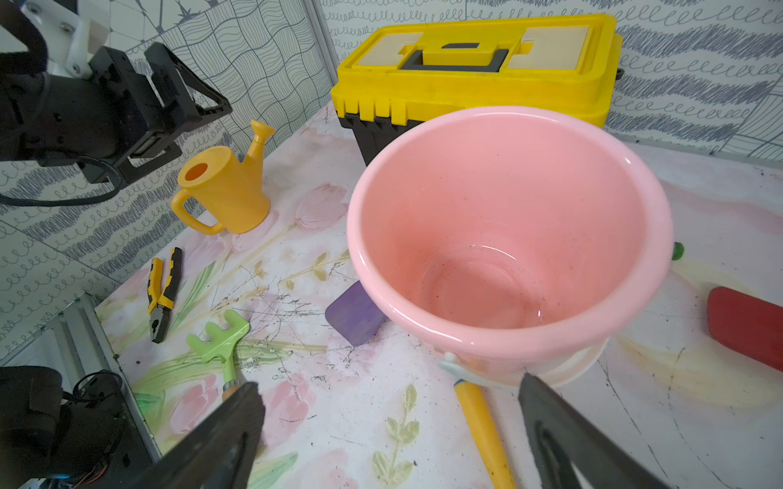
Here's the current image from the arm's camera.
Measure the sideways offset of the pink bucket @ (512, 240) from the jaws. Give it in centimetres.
15.1cm to the right
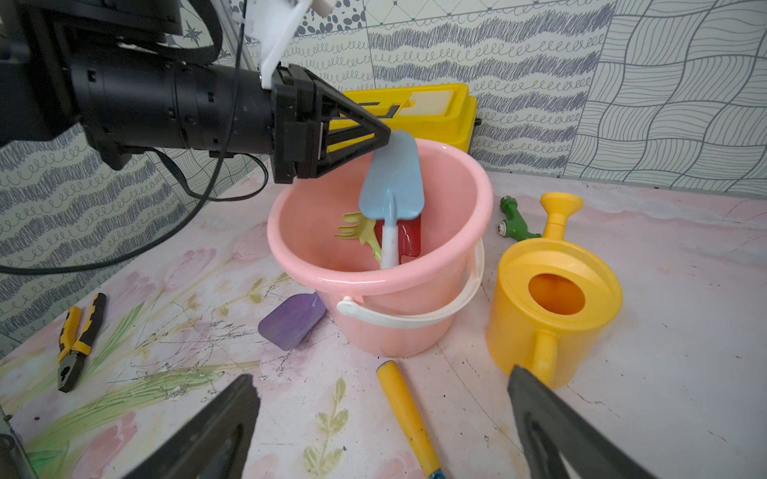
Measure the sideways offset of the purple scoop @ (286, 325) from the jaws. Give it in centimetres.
13.4cm to the left
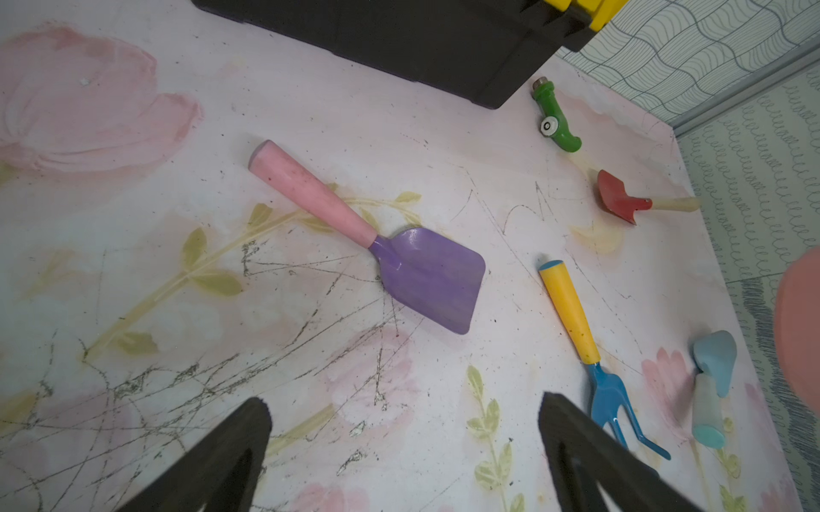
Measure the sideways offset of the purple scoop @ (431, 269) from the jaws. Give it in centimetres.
2.3cm to the right
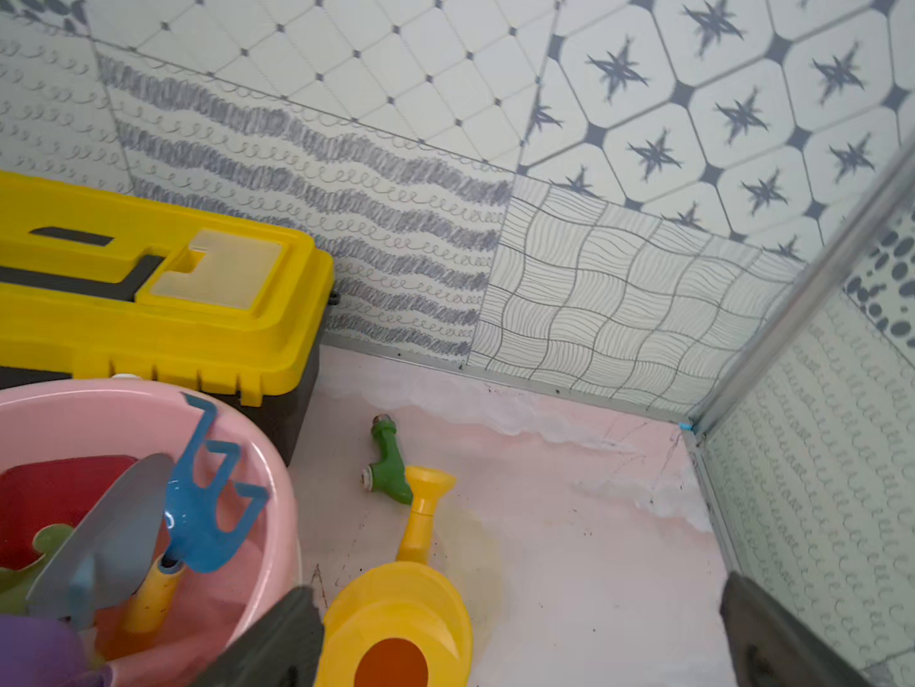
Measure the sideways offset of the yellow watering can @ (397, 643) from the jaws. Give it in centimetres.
7.5cm to the left
